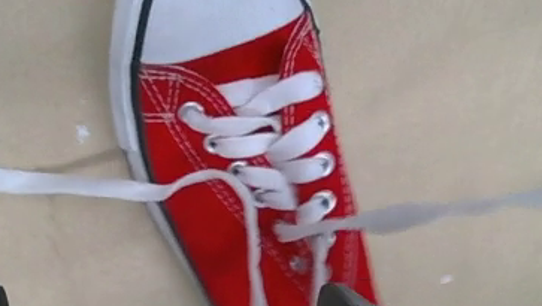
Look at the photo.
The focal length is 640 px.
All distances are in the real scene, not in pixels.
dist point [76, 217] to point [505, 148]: 22.6 cm
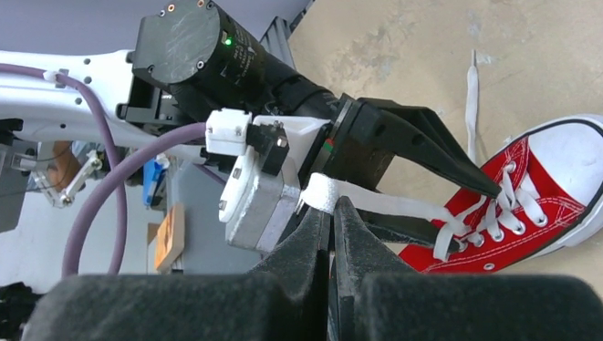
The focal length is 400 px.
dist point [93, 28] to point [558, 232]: 73.8 cm
